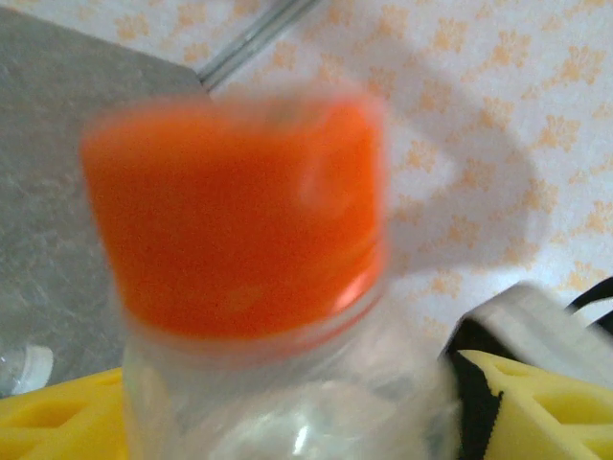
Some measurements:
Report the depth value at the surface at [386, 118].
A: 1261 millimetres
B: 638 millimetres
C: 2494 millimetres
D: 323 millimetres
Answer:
B
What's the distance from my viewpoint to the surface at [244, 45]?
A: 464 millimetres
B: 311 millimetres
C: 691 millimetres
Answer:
C
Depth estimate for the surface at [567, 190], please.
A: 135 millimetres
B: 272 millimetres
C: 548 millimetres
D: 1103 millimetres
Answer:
C
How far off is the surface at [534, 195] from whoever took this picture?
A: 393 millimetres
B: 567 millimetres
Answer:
B
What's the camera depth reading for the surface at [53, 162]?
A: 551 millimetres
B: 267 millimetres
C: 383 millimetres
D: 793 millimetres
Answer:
C
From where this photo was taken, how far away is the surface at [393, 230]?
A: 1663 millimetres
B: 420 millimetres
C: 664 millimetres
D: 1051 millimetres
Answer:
C
